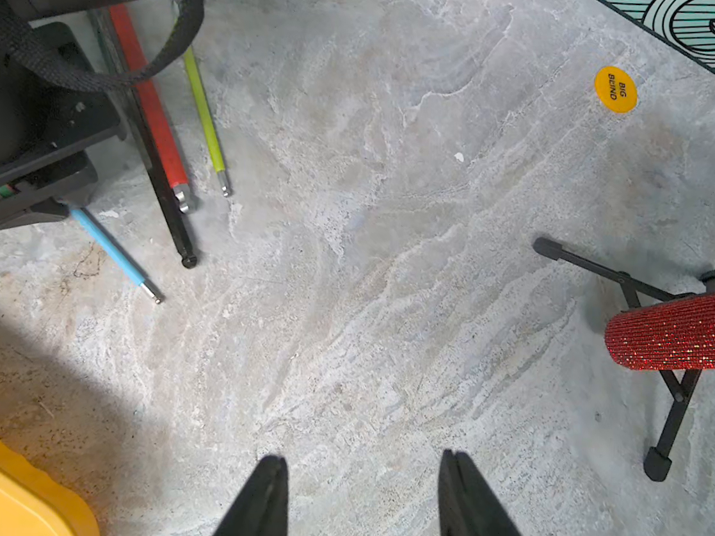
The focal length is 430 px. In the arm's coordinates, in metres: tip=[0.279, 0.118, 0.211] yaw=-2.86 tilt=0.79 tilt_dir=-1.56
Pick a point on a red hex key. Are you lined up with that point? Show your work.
Red hex key: pixel (152, 97)
Spot straight below the gripper: (274, 406)
Offset right in the image ≈ -0.100 m
Offset up in the image ≈ 0.199 m
Image right, in the arm's axes = (cos(yaw), sin(yaw)) = (cos(-2.86), sin(-2.86)) = (-0.961, -0.278)
Image up, in the arm's axes = (-sin(yaw), cos(yaw)) = (0.278, -0.961)
Move = offset right × image right + offset up × image up = -0.100 × (-0.961, -0.278) + 0.199 × (0.278, -0.961) = (0.151, -0.163) m
New position = tip + move = (0.279, 0.118) + (0.151, -0.163) = (0.430, -0.045) m
Length of the move = √(0.151² + (-0.163)²) = 0.222 m
Lined up (within 0.02 m)? 0.222 ≥ 0.02, so no
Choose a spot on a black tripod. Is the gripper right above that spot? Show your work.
Black tripod: pixel (678, 413)
Spot straight below the gripper: (274, 406)
Offset right in the image ≈ 0.322 m
Offset up in the image ≈ -0.008 m
Image right, in the arm's axes = (cos(yaw), sin(yaw)) = (cos(-2.86), sin(-2.86)) = (-0.961, -0.278)
Image up, in the arm's axes = (-sin(yaw), cos(yaw)) = (0.278, -0.961)
Move = offset right × image right + offset up × image up = 0.322 × (-0.961, -0.278) + (-0.008) × (0.278, -0.961) = (-0.312, -0.082) m
New position = tip + move = (0.279, 0.118) + (-0.312, -0.082) = (-0.033, 0.036) m
Length of the move = √((-0.312)² + (-0.082)²) = 0.323 m
Lined up (within 0.02 m)? 0.323 ≥ 0.02, so no
